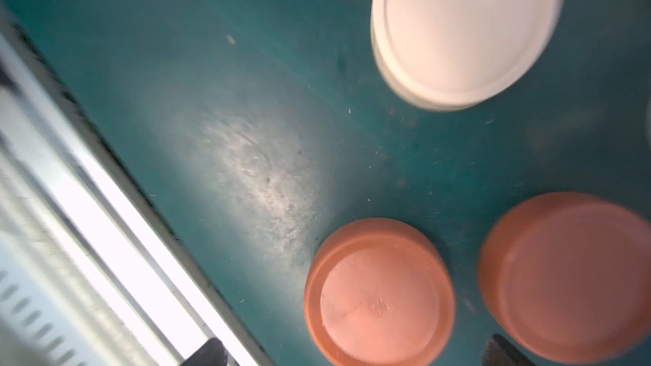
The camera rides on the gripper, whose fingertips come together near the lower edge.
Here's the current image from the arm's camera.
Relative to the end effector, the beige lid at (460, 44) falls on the right.
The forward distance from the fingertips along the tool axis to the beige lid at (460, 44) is 7cm.
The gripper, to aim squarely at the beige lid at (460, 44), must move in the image up.
